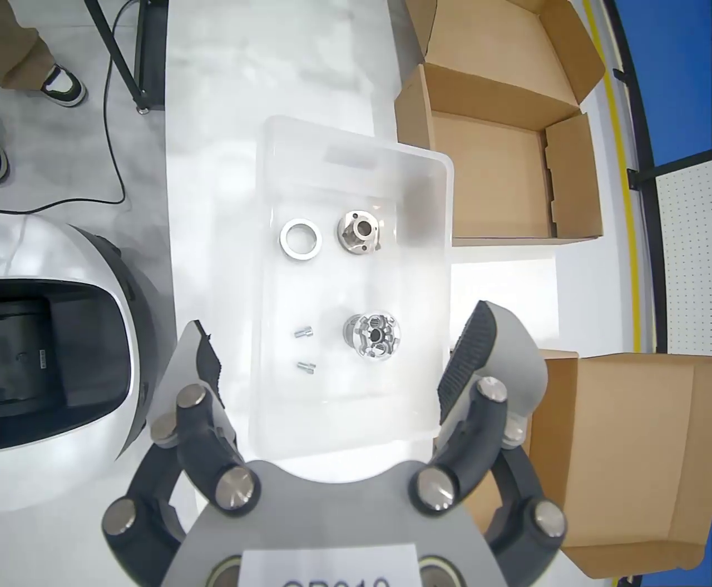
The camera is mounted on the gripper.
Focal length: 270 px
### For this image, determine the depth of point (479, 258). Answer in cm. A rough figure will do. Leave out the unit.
40

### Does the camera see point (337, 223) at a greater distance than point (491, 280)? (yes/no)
no

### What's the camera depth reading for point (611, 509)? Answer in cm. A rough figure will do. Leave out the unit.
36

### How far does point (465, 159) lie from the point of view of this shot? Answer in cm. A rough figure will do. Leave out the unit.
39

